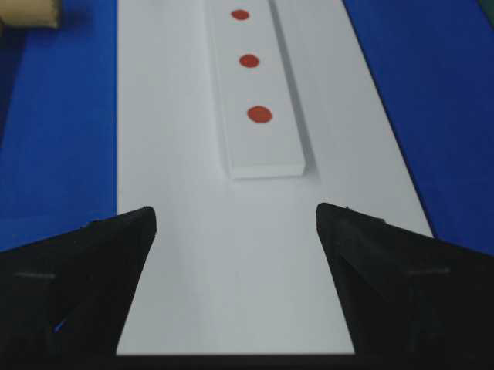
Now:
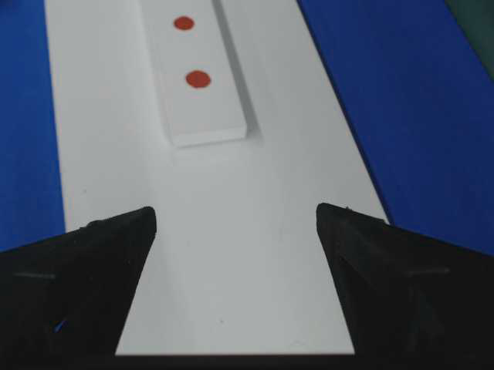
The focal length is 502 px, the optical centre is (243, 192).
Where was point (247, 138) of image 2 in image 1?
[304, 176]
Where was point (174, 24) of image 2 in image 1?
[240, 61]
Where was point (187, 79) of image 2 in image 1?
[248, 114]
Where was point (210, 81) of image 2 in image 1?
[271, 117]
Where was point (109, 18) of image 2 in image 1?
[177, 52]
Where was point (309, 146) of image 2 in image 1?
[366, 188]
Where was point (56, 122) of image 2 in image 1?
[119, 147]
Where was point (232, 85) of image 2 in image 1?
[293, 122]
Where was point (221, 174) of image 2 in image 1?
[276, 209]
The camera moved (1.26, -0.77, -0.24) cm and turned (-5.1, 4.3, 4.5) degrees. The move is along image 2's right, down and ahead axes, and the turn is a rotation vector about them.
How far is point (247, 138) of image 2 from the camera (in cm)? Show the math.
In image 1: (304, 176)
Lens distortion: small
Corrected for the turn = (304, 176) rotated by (5.1, -4.3, -4.5) degrees = (263, 128)
Shift in x = 263 - 247 = 16 px
Pixels from centre = 263 - 243 = 20 px
Depth = (focal length * move right - pixels from centre * move ahead) / shift = (502 * 1.26 - 20 * (-0.24)) / 16 = (632.52 - (-4.8)) / 16 = 637.32 / 16 = 39.8 cm
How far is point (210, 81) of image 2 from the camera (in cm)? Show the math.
In image 1: (271, 117)
Lens distortion: small
Corrected for the turn = (271, 117) rotated by (5.1, -4.3, -4.5) degrees = (226, 70)
Shift in x = 226 - 210 = 16 px
Pixels from centre = 226 - 243 = -17 px
Depth = (focal length * move right - pixels from centre * move ahead) / shift = (502 * 1.26 - (-17) * (-0.24)) / 16 = (632.52 - 4.08) / 16 = 628.44 / 16 = 39.3 cm
